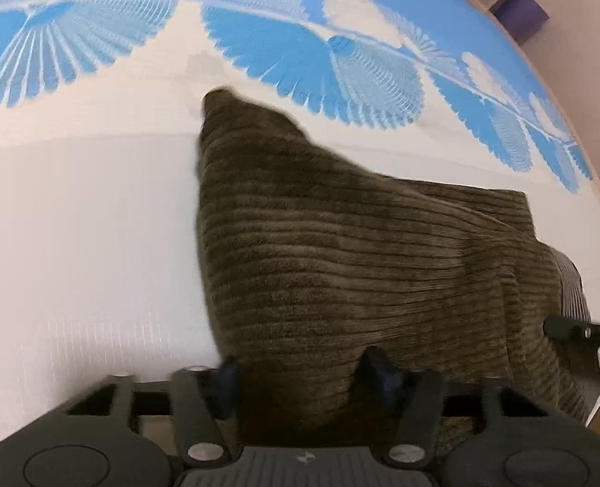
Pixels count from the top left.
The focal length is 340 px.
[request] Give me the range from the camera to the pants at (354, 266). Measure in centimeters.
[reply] 13.7 cm
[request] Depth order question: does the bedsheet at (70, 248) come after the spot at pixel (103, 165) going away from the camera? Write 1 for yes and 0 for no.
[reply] 0
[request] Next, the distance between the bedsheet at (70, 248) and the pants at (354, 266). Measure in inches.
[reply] 5.0 in
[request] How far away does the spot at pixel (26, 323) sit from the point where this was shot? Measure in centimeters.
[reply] 10.9 cm
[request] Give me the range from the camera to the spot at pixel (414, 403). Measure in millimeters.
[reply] 75 mm
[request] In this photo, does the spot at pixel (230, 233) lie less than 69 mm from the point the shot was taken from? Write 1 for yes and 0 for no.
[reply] 0
